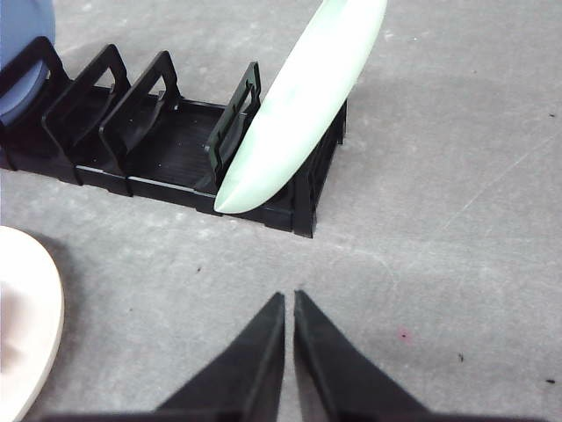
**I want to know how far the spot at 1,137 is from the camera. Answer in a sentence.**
The estimated depth of the spot at 1,137 from the camera is 363 mm.

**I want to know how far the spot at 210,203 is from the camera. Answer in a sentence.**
The estimated depth of the spot at 210,203 from the camera is 328 mm.

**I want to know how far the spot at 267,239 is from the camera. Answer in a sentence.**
The estimated depth of the spot at 267,239 from the camera is 318 mm.

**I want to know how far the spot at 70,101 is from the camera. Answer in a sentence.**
The estimated depth of the spot at 70,101 from the camera is 326 mm.

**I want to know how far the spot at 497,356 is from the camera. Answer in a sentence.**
The estimated depth of the spot at 497,356 from the camera is 254 mm.

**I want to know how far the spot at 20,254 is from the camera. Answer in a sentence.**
The estimated depth of the spot at 20,254 from the camera is 326 mm.

